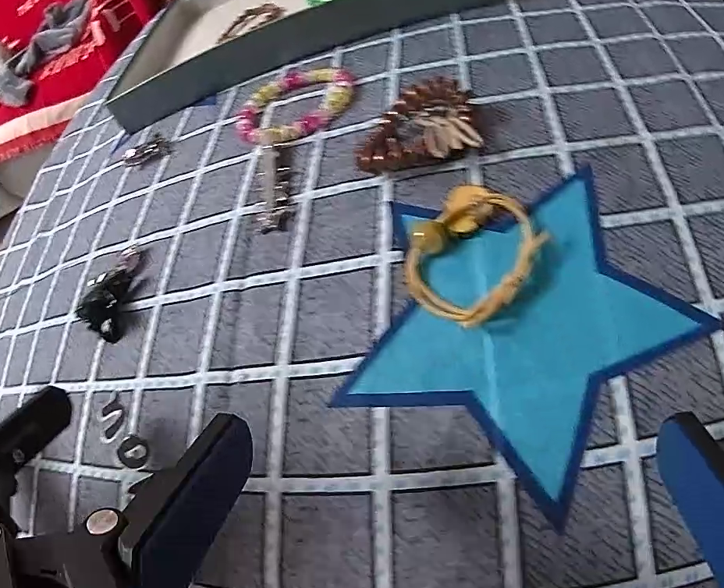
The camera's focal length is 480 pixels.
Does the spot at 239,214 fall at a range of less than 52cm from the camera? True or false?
True
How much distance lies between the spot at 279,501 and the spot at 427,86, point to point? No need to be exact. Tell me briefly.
Best guess: 18cm.
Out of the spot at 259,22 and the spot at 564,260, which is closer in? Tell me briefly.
The spot at 564,260, it seems.
